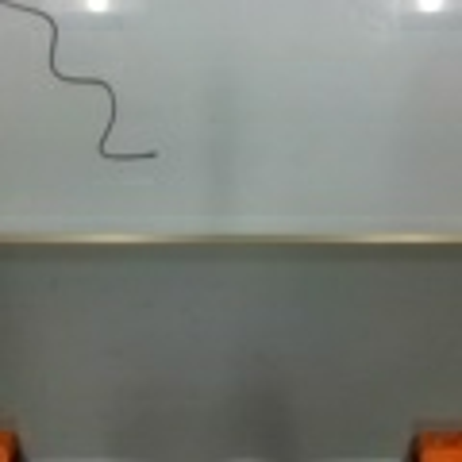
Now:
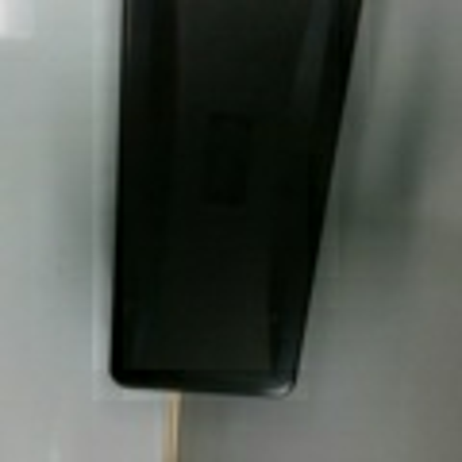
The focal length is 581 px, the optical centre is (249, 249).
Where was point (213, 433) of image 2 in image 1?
out of view
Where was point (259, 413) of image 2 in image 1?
out of view
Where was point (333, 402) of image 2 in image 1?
out of view
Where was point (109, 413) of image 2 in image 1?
out of view
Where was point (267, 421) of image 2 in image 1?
out of view
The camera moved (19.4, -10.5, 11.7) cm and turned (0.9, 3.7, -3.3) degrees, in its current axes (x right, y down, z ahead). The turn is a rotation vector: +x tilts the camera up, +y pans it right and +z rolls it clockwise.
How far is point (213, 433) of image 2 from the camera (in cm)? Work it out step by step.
Match in image 1: out of view, so can't triangulate
Estimated depth ≈ 21.2 cm
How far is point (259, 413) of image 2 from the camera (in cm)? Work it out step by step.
Match in image 1: out of view, so can't triangulate
Estimated depth ≈ 21.0 cm
